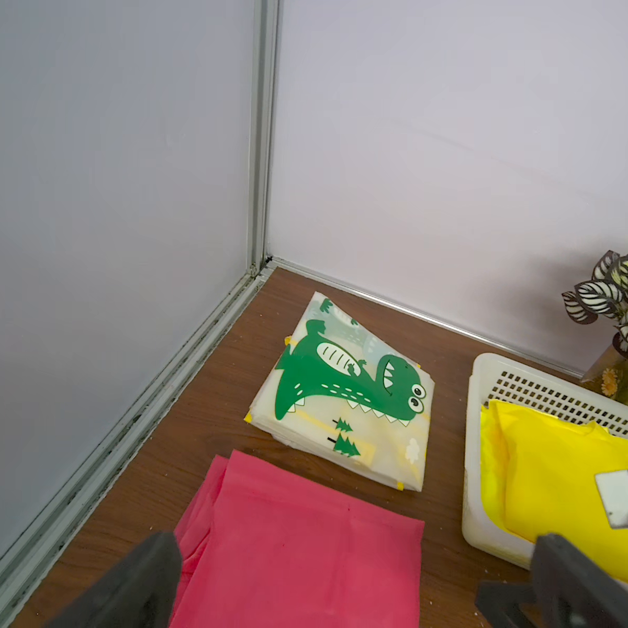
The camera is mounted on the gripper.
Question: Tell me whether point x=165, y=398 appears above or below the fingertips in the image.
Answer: above

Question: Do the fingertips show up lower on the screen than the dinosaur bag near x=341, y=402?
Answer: yes

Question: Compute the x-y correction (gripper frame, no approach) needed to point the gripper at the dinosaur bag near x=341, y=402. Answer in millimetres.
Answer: left: 21 / down: 191

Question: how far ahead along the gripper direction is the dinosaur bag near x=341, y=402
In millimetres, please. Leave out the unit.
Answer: 316

